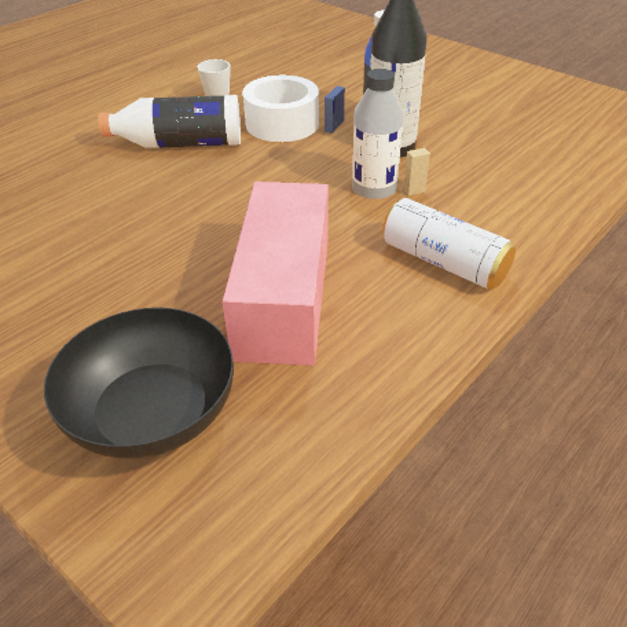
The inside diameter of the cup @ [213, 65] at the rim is 43 mm.
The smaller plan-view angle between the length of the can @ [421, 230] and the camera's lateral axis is 39°.
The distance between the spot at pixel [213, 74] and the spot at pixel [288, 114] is 151 mm.
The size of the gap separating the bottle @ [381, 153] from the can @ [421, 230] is 68 mm.
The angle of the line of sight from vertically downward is 47°.
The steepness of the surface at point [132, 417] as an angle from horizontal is 0°.
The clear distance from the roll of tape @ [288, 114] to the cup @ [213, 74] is 50 mm.
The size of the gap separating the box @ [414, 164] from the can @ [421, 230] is 69 mm.
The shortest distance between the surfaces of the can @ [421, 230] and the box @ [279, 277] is 60 mm.
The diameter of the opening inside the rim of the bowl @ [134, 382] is 147 mm.
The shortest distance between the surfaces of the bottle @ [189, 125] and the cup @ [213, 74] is 76 mm.
